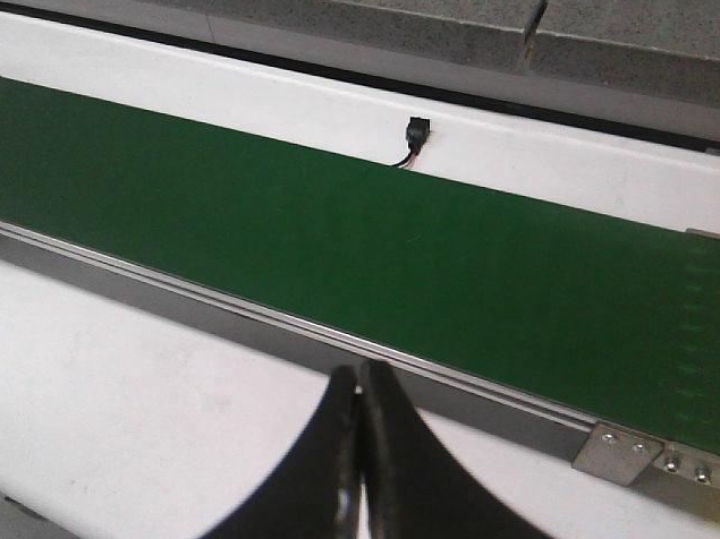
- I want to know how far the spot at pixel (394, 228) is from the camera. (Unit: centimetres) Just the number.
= 38.9
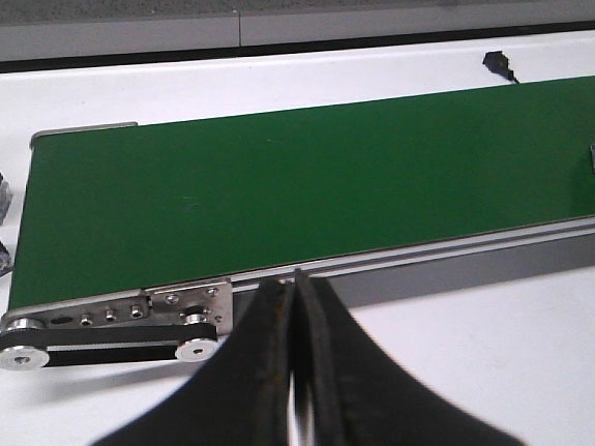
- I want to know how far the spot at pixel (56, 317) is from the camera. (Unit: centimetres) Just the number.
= 29.7
